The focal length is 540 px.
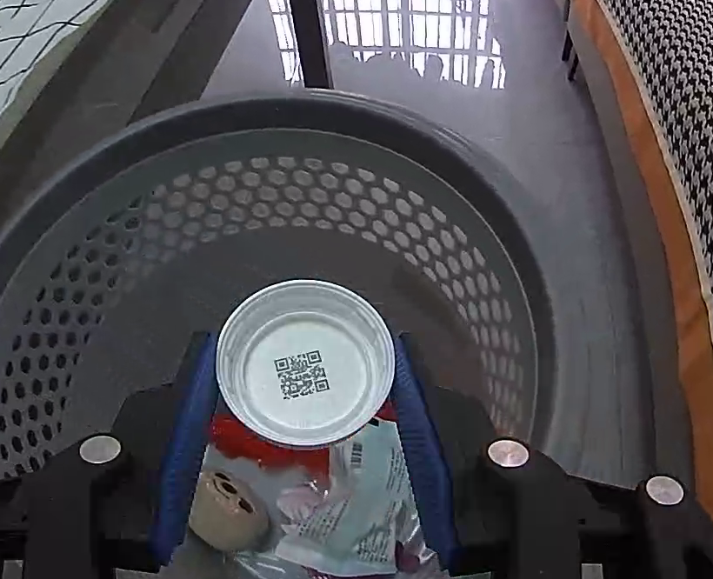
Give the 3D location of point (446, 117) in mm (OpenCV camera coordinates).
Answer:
(226, -414, 1246)

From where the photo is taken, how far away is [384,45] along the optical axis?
1410 mm

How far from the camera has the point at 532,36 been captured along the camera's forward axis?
1.395 m

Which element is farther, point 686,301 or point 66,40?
point 686,301

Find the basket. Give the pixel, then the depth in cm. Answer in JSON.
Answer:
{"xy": [92, 330], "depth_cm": 27.8}

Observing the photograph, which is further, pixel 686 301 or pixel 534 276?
pixel 686 301

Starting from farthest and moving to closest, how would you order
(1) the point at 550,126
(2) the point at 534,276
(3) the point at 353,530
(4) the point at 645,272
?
1. (1) the point at 550,126
2. (4) the point at 645,272
3. (3) the point at 353,530
4. (2) the point at 534,276

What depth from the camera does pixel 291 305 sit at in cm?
13.2

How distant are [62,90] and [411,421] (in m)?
0.264

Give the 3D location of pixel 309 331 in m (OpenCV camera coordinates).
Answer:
(-0.011, 0.010, 0.131)

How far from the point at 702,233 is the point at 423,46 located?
42.96 inches

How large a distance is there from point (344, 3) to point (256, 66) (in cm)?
43.7

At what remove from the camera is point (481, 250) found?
0.225m

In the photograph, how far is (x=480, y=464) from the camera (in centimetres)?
8.0

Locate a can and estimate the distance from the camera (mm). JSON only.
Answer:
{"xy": [304, 370], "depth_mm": 127}

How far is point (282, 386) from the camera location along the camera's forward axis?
125 millimetres

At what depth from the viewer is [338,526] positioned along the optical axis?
0.966ft

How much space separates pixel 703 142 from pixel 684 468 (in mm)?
402

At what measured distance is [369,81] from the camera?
1333 mm
